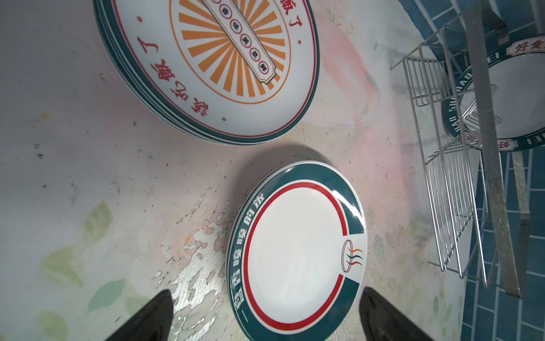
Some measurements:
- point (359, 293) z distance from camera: 0.31 metres
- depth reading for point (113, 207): 0.15 metres
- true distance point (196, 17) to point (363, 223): 0.28 metres
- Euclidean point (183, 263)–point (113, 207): 0.07 metres
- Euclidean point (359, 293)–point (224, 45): 0.36 metres
